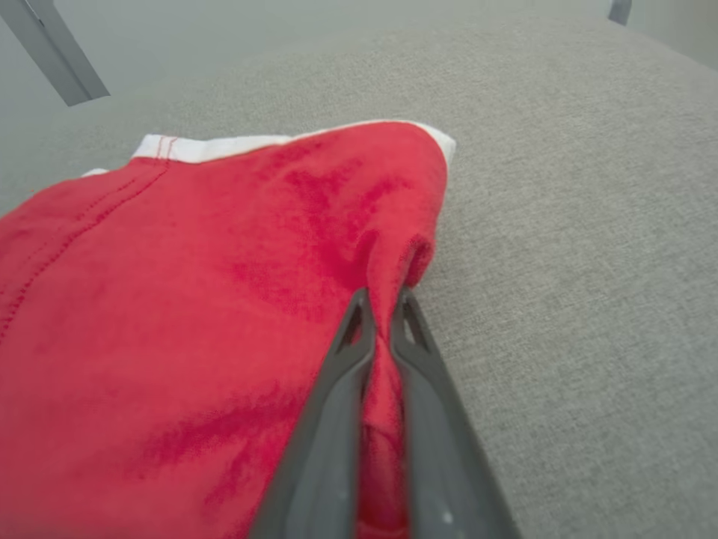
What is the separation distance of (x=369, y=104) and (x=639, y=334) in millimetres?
195

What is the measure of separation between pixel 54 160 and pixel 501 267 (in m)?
0.29

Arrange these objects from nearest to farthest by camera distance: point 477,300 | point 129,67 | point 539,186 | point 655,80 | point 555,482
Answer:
point 555,482 → point 477,300 → point 539,186 → point 655,80 → point 129,67

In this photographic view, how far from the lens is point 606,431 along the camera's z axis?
11.5 centimetres

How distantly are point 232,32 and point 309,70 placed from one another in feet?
1.30

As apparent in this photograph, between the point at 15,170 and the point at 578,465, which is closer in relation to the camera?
the point at 578,465

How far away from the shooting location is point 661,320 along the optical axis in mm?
134

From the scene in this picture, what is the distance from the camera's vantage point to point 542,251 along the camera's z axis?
156 millimetres

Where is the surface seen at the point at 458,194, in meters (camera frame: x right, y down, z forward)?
(0.050, -0.037, 0.181)

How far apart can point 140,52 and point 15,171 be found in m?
0.43

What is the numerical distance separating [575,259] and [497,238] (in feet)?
0.11

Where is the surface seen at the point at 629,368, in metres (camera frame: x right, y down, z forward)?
(0.095, 0.035, 0.125)

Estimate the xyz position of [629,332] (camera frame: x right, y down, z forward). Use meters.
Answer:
(0.100, 0.023, 0.133)

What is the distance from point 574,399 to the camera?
122 mm

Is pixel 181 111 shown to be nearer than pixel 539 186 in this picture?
No

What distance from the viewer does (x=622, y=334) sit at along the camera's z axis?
0.434ft

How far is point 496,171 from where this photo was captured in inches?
7.41

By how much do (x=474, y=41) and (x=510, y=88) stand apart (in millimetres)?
85

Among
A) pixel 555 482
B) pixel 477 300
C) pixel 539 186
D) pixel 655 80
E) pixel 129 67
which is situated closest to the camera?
pixel 555 482

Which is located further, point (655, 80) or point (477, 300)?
point (655, 80)

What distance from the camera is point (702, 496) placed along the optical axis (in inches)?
4.00

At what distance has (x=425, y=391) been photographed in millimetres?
70

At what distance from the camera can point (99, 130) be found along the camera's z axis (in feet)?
0.88
